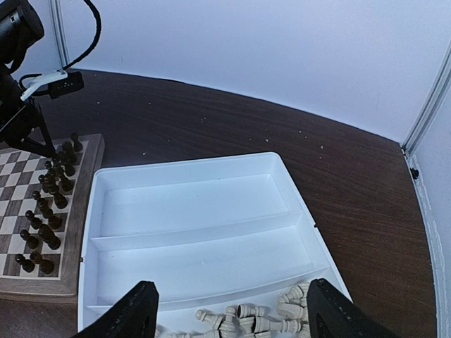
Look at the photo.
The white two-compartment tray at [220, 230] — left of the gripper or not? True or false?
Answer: True
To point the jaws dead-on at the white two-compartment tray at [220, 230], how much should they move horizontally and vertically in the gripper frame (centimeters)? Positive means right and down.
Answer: -1, 10
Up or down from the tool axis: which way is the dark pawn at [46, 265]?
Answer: down
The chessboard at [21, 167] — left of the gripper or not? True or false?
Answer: True
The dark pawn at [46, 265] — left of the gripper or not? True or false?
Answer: True
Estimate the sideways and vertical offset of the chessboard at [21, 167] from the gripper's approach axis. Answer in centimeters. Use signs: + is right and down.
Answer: -36, 4
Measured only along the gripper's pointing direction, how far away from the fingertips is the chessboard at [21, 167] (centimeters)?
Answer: 22
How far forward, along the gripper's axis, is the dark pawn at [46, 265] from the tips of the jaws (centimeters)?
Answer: 7
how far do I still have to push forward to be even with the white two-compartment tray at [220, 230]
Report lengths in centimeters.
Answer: 17
